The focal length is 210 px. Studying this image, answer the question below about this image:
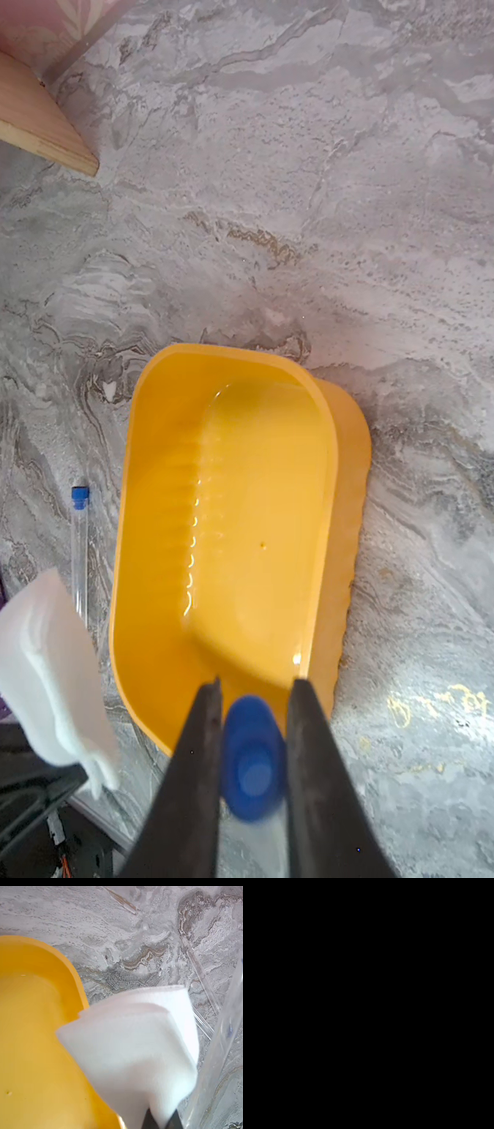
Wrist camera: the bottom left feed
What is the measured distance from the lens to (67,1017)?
0.26m

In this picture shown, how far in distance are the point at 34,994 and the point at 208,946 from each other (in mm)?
289

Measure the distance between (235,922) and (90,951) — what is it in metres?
0.31

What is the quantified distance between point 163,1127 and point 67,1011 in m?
0.19

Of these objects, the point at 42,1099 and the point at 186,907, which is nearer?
the point at 42,1099

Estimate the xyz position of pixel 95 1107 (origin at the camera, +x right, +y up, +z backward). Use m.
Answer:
(-0.027, -0.107, -0.260)

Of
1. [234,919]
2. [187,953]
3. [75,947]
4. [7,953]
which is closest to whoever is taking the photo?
[7,953]

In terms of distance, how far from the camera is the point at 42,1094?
247 millimetres

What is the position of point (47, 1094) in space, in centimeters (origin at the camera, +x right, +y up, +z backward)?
(-7.5, -8.5, -24.8)

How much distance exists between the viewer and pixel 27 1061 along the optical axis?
9.67 inches

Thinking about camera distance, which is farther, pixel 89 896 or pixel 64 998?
pixel 89 896

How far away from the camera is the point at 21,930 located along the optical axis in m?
0.26

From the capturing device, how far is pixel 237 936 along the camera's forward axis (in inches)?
15.61

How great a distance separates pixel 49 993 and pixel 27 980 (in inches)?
0.98

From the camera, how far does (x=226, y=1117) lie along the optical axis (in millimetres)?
336

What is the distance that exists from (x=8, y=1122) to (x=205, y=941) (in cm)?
36.1

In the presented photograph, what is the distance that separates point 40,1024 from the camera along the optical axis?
252mm

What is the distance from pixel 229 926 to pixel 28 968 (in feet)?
1.19

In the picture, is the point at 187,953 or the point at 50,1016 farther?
the point at 187,953

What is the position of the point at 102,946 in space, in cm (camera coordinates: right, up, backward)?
(-2.4, 7.7, -29.1)

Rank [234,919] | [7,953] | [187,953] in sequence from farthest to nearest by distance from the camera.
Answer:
[234,919]
[187,953]
[7,953]

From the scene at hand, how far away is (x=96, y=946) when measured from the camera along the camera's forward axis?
28.9 cm

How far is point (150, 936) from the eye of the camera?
1.052 ft
